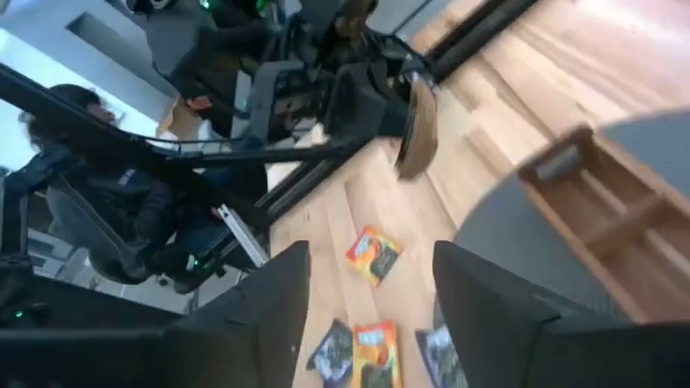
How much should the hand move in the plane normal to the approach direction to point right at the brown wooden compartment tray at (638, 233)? Right by 231mm / down by 71mm.
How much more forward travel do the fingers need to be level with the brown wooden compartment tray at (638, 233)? 158mm.
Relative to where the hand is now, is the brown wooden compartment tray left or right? Right.
